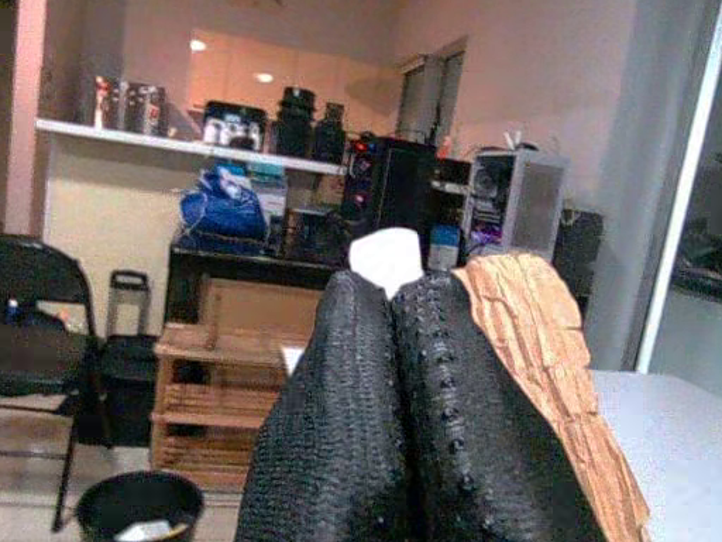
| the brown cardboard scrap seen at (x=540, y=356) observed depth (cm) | 13.1 |
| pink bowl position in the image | Pink bowl not visible |
